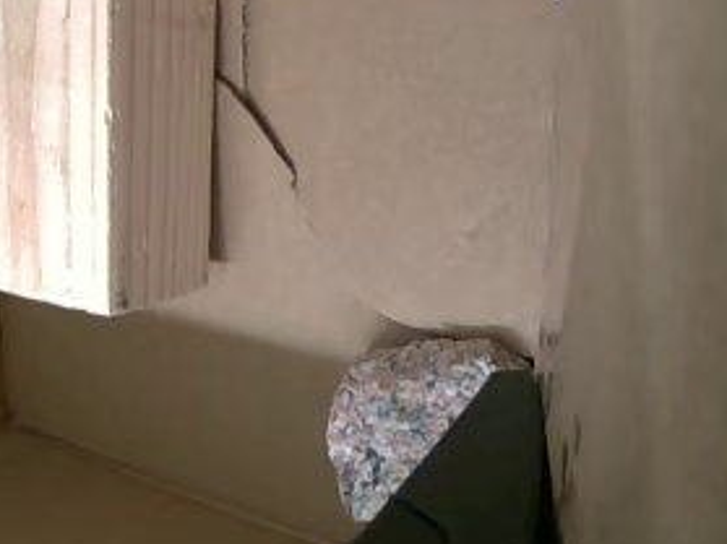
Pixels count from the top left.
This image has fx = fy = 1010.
- What's the distance from my viewpoint to pixel [259, 404]?
A: 43 cm
B: 27 cm
- B
- What distance is there between pixel [293, 472] and pixel [517, 488]?
A: 21 cm
B: 14 cm
C: 45 cm
D: 30 cm
- A
- Is pixel [293, 472] located more distant from the camera compared to pixel [504, 443]?
A: No
B: Yes
- B
- How far does the camera sit from pixel [475, 495]?
A: 4 cm
B: 15 cm
C: 8 cm
- C
- More than 20 cm between the camera and pixel [162, 396]?
A: Yes
B: No
- A
- Between pixel [517, 488] and pixel [371, 467], what's closest to the camera?
A: pixel [371, 467]
B: pixel [517, 488]
- B
- Pixel [475, 495] from pixel [504, 443], distance? Roughly is fine.
- 1 cm
